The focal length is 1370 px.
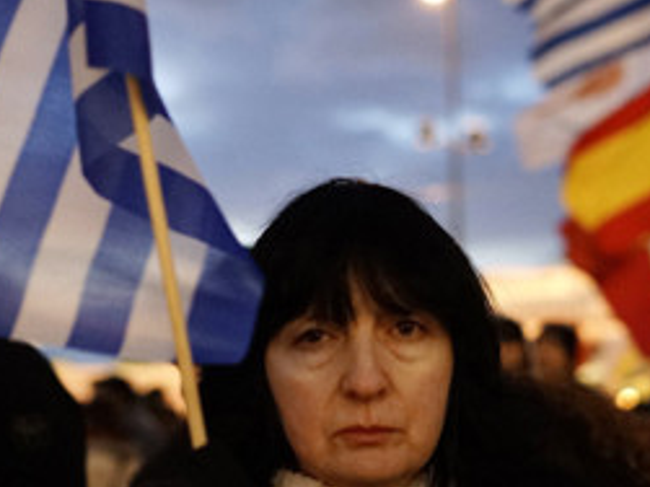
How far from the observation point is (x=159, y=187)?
2.93 m

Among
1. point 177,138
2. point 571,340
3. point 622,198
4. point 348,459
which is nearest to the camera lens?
point 348,459

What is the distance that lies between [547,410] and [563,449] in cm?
13

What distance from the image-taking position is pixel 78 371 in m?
31.7

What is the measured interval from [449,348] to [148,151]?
76cm

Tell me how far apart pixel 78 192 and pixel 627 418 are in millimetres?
1324

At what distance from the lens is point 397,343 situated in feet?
8.83

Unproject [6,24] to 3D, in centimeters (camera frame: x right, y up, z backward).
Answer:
(-73, 50, -313)

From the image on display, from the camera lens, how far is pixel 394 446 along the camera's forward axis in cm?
262

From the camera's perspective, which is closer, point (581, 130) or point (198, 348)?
point (198, 348)

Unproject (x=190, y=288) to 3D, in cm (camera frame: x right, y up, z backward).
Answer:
(-29, -10, -294)

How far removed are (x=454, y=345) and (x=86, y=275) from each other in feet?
2.82

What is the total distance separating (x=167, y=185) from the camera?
120 inches

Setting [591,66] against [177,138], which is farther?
[591,66]

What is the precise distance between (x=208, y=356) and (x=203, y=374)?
220 millimetres

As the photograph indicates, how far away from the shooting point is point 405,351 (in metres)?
2.69

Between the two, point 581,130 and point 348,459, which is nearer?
point 348,459

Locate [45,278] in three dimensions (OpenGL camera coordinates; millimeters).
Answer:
(-626, -78, -3055)

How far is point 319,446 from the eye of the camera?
8.62 feet

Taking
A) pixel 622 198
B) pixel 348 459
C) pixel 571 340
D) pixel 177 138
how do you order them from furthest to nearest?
pixel 622 198 → pixel 571 340 → pixel 177 138 → pixel 348 459

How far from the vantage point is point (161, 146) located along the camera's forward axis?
304 centimetres

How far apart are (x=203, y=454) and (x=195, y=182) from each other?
676 millimetres

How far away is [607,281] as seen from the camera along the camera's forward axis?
11.0 meters
